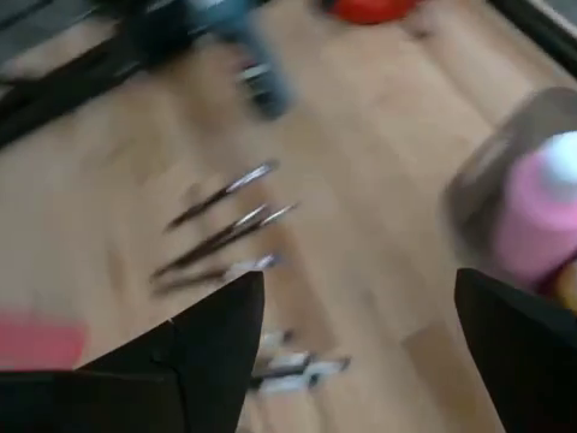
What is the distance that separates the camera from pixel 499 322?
0.259ft

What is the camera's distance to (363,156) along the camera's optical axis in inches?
15.34

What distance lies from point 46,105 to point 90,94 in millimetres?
63

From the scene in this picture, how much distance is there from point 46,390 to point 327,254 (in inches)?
12.98

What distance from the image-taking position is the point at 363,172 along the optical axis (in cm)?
38.3

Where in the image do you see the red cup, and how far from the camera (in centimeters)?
[4,337], 33.8 centimeters

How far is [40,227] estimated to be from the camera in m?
0.500

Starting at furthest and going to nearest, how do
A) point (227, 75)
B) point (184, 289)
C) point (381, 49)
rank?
point (227, 75), point (381, 49), point (184, 289)

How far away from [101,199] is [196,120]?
0.477 ft

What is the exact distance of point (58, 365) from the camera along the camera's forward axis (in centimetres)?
38.6

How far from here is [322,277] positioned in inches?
13.90

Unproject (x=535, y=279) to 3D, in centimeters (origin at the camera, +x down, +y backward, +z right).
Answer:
(4.4, -25.5, 17.3)

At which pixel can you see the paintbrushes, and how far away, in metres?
(220, 235), 0.405 metres

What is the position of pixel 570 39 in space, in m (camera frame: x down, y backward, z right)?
(-0.176, -0.354, 0.278)

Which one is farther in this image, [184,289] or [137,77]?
[137,77]

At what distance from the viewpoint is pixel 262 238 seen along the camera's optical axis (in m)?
0.390

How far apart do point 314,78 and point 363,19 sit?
3.79 inches

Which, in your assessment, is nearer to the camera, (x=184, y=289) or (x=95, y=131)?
(x=184, y=289)

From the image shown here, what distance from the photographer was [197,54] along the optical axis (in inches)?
21.14
